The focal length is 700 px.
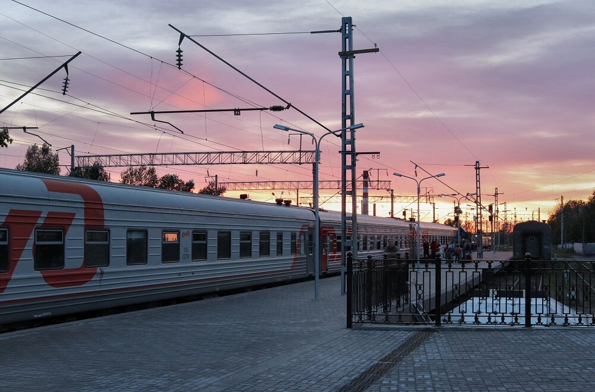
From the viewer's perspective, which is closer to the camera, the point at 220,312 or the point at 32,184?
the point at 32,184

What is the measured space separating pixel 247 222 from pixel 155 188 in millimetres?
5479

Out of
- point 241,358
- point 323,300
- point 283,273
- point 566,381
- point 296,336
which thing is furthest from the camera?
point 283,273

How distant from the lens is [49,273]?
1494cm

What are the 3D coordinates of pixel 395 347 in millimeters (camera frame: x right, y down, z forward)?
(1698, 2614, 12047)

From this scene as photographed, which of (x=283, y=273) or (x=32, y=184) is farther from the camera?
(x=283, y=273)

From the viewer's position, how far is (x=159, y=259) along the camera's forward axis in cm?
1934

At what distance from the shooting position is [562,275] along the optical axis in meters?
14.0

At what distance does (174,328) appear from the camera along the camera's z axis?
14.8 metres

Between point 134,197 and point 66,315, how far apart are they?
11.7 feet

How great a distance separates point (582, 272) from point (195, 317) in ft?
28.7

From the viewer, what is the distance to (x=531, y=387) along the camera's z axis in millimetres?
8734

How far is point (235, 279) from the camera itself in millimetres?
24016

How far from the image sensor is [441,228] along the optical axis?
74.5m

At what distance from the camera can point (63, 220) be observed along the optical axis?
15461mm

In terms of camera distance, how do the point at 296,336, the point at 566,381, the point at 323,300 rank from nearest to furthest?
1. the point at 566,381
2. the point at 296,336
3. the point at 323,300

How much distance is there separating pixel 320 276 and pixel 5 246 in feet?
69.0

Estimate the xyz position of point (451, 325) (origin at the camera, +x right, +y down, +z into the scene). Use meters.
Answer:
(3.16, 2.66, 14.28)

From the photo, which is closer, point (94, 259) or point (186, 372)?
point (186, 372)

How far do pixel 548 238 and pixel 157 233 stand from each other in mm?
38377

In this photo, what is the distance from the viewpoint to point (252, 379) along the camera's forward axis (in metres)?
9.43

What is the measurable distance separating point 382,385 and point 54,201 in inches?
363

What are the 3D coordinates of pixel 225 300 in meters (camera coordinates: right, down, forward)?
(-2.19, 3.19, 21.22)
